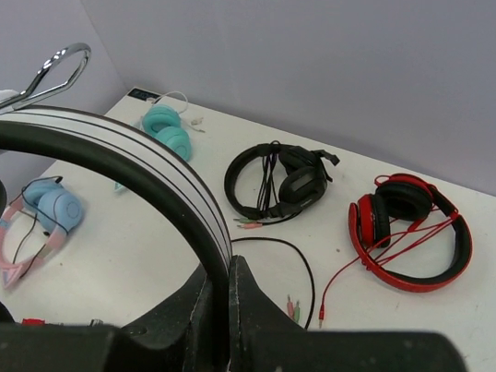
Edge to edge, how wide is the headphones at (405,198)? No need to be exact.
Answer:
Approximately 17 cm.
